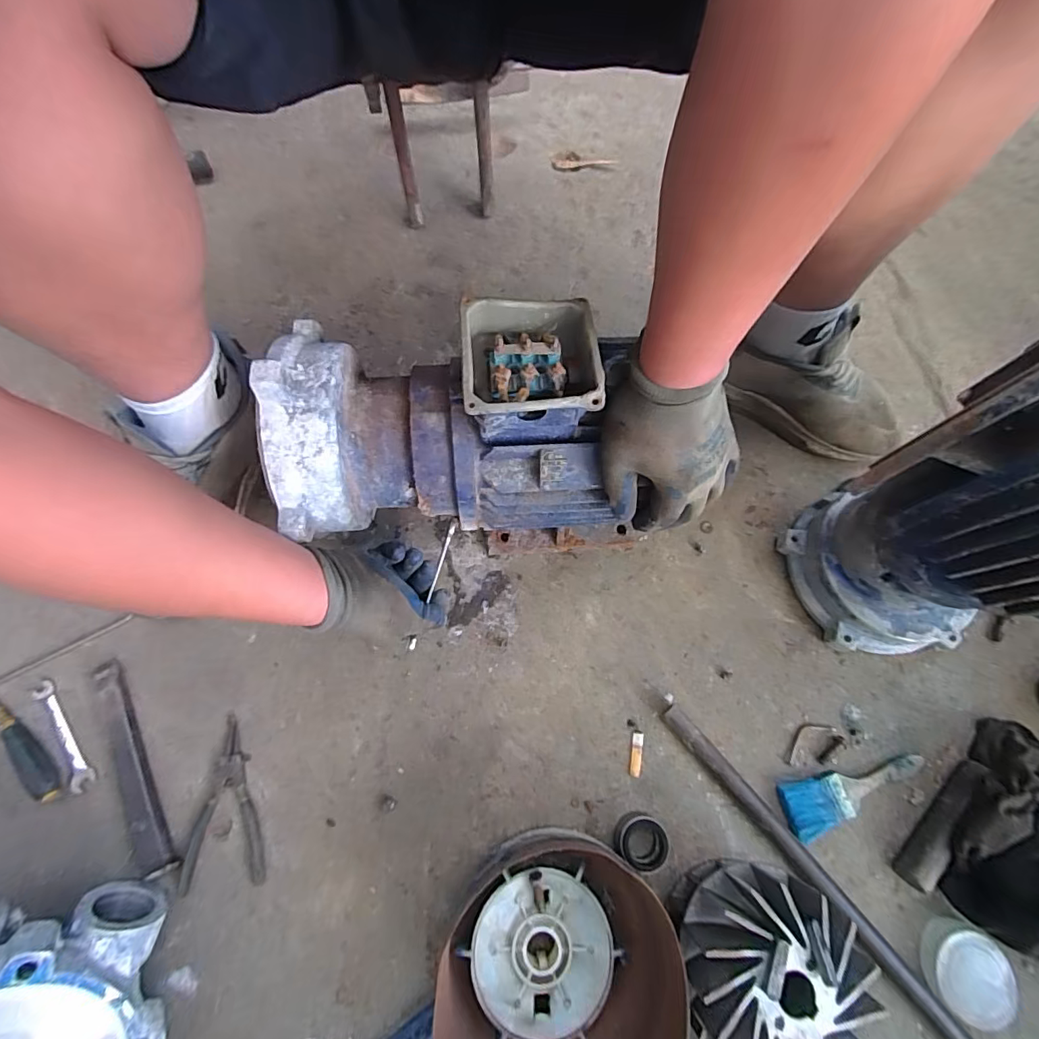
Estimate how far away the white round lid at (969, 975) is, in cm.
45.1
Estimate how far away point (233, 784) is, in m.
0.477
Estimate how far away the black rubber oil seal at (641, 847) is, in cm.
46.8
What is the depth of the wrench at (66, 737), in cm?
49.7
